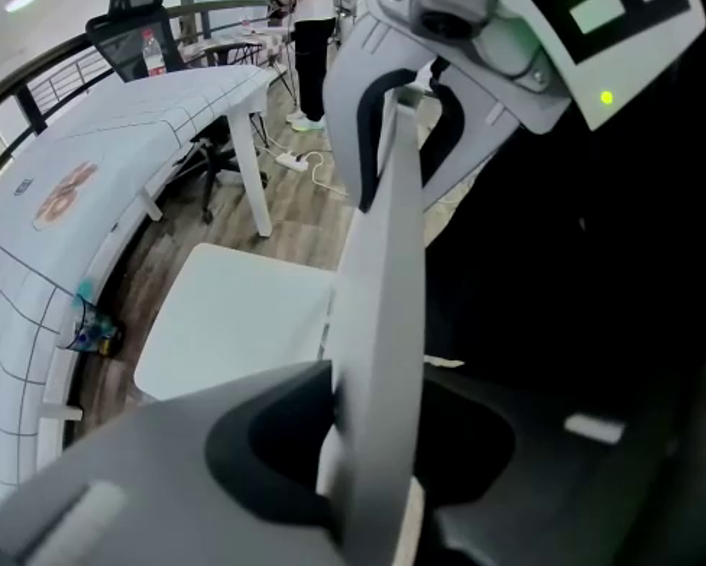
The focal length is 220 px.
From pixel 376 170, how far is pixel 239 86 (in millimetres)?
550

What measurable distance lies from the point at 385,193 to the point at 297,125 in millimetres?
1833

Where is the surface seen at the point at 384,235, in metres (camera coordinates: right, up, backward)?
(0.015, 0.022, -0.099)

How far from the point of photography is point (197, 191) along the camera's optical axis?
1076mm

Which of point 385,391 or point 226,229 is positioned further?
point 226,229

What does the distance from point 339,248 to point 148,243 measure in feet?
3.435

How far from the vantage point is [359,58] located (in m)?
0.067

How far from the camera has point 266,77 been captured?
418 mm

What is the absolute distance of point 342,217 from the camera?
1.144 meters

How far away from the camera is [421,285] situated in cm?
8.9

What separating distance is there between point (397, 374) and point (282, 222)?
44.39 inches

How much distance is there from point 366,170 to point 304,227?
1022 mm

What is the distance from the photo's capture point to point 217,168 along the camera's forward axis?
103.9cm

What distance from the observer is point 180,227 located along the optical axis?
968 millimetres

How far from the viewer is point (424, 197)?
12.4cm

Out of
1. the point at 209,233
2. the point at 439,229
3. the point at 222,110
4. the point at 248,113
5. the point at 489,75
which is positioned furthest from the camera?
the point at 439,229

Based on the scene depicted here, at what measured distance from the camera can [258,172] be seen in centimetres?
71.2

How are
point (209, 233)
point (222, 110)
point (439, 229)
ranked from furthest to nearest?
1. point (439, 229)
2. point (209, 233)
3. point (222, 110)

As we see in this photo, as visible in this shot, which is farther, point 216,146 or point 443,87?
point 216,146

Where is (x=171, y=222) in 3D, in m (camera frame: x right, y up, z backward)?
(-1.016, 0.311, -0.971)

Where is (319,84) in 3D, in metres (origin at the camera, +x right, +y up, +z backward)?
(-0.245, 1.424, -1.184)

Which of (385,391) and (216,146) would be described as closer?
(385,391)

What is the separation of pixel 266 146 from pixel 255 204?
0.837 m
